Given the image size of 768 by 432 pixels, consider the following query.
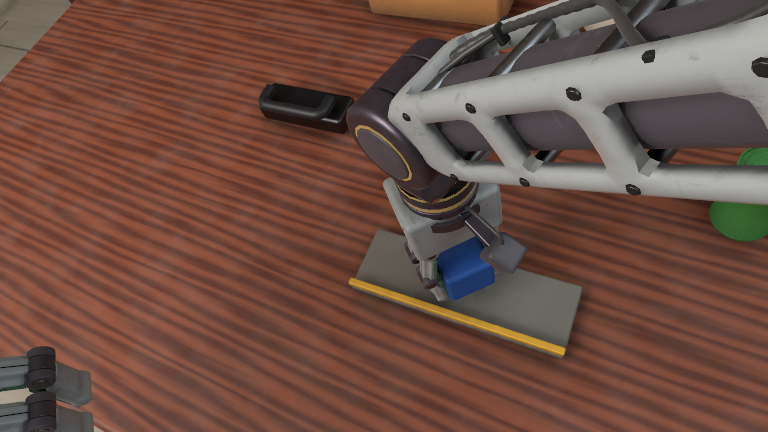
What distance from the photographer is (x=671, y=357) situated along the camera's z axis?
507 millimetres

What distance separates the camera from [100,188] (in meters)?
0.796

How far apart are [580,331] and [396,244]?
22.0cm

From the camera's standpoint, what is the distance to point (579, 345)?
531 mm

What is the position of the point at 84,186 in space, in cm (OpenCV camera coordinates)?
(-45.6, -4.5, 80.6)

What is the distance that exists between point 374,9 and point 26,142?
62.3cm

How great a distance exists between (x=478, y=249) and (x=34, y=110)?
85.1cm

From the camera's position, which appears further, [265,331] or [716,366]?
[265,331]

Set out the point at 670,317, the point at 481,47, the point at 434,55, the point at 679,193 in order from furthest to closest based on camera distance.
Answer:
the point at 670,317 → the point at 434,55 → the point at 481,47 → the point at 679,193

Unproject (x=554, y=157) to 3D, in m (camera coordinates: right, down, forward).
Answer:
(0.080, -0.027, 0.248)

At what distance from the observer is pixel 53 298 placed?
0.710 meters

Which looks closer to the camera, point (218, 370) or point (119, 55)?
point (218, 370)

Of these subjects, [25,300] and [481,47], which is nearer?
[481,47]

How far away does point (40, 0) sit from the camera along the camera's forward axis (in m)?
2.704

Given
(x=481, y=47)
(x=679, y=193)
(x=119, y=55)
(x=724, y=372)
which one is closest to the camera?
(x=679, y=193)

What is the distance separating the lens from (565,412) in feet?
1.652

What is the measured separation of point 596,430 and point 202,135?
0.652m

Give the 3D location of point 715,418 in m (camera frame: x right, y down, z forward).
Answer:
(0.297, 0.181, 0.474)

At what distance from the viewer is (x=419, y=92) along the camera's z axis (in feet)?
0.879

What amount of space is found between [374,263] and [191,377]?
0.810ft

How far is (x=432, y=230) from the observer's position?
41.6 cm

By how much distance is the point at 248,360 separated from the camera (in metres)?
0.602

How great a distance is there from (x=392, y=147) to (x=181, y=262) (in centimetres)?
47.3
